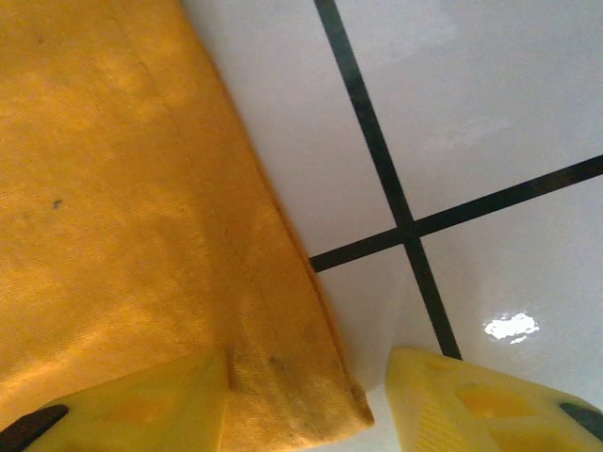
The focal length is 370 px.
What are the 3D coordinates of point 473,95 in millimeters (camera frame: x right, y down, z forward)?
(36, -28, 77)

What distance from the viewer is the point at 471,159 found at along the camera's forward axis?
0.261ft

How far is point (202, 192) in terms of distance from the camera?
8.6 centimetres

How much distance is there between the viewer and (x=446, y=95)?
0.254ft

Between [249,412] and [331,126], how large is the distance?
0.239 feet

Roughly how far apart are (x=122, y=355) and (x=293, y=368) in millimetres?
44

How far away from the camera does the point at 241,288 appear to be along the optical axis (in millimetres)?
90

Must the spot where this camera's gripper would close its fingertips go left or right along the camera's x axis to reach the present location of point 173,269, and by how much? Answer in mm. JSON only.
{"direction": "left", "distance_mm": 33}

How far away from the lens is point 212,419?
0.081 m

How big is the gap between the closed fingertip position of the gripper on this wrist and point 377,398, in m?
0.020

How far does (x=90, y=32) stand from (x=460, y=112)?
0.269 feet

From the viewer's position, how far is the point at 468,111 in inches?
3.05

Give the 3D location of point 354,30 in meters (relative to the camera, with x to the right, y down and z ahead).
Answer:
(0.011, -0.041, 0.077)

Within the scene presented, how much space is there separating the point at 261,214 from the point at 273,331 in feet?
0.095

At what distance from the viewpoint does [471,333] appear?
0.088m

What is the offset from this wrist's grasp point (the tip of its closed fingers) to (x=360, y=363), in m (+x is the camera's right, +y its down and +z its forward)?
(0.013, -0.001, 0.000)

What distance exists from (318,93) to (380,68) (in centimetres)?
1.4

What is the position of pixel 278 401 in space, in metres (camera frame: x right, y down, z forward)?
(-0.006, 0.043, 0.093)

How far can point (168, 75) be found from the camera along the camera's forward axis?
3.21 inches

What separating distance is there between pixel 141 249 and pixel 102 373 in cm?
3.6

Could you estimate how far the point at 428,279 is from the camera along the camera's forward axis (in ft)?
0.283
